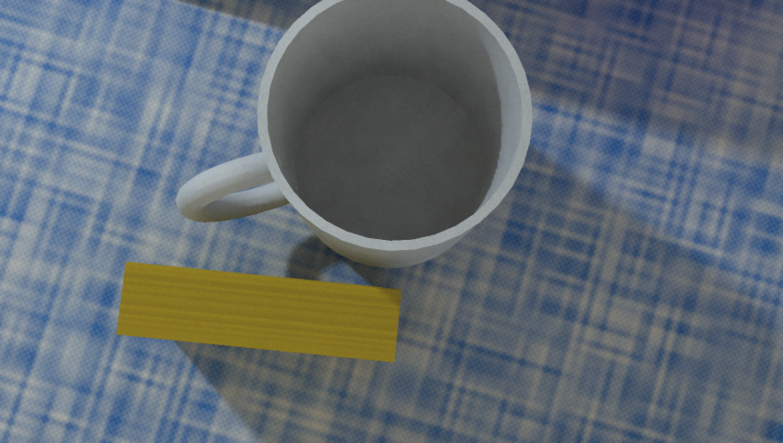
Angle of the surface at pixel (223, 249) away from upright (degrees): 90
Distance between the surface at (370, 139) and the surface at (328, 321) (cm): 10.0
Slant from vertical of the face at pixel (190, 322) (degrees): 90
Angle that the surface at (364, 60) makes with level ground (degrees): 90
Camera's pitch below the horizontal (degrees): 84
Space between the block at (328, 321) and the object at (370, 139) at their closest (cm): 1.0
